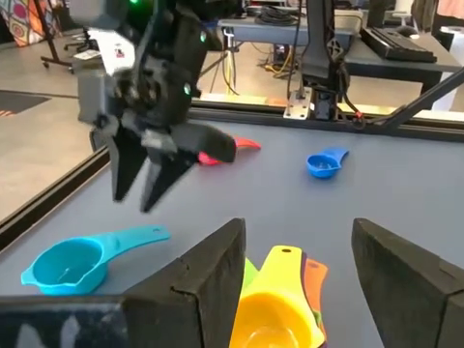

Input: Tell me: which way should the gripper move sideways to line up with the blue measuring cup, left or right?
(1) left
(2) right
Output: 1
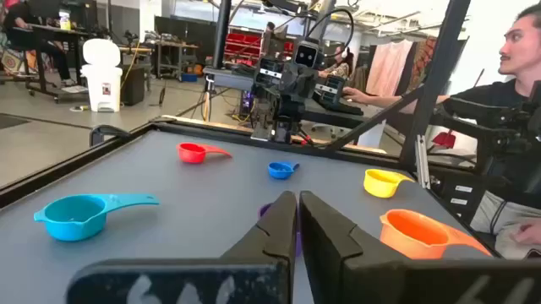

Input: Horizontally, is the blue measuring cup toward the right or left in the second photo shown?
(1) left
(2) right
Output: 1
